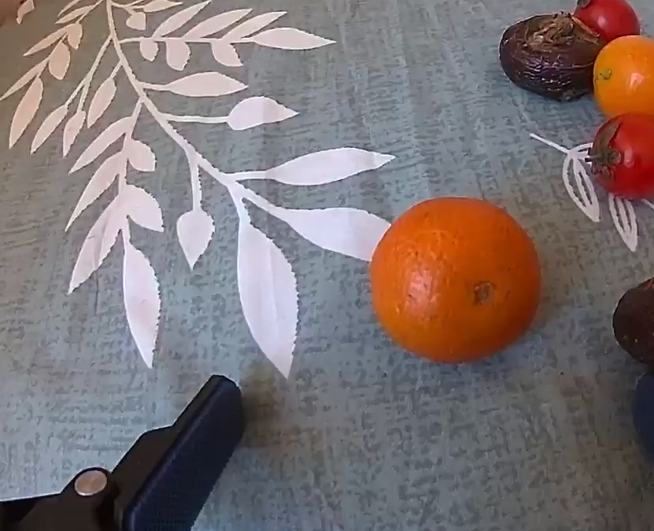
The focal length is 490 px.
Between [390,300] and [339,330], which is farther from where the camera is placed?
[339,330]

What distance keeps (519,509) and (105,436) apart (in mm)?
110

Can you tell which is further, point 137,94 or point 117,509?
point 137,94

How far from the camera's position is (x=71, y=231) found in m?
0.172

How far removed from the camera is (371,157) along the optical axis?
15.8 cm

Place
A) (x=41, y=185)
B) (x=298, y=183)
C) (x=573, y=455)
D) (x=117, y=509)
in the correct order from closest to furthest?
(x=117, y=509) < (x=573, y=455) < (x=298, y=183) < (x=41, y=185)

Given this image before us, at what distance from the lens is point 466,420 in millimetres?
106

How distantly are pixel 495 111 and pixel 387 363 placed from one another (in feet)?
0.326

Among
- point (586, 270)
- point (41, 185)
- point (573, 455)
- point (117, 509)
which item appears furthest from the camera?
point (41, 185)

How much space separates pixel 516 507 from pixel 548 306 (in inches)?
2.11

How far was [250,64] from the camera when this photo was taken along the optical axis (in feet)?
0.666

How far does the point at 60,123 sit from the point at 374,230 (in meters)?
0.182

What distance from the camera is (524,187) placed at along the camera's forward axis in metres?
0.139

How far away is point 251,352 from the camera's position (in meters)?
0.128

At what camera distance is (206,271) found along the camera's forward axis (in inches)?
5.78

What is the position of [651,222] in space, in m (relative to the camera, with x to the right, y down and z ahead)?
(0.097, -0.013, 0.122)

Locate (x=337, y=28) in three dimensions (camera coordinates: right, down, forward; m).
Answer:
(0.001, -0.109, 0.206)

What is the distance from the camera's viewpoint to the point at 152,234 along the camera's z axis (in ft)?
0.527

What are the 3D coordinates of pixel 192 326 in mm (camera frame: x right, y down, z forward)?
(-40, 17, 137)

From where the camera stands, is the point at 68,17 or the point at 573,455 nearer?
the point at 573,455

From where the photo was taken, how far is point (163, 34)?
0.239 meters

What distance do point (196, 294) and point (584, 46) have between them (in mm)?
155

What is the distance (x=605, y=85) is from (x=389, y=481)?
133mm
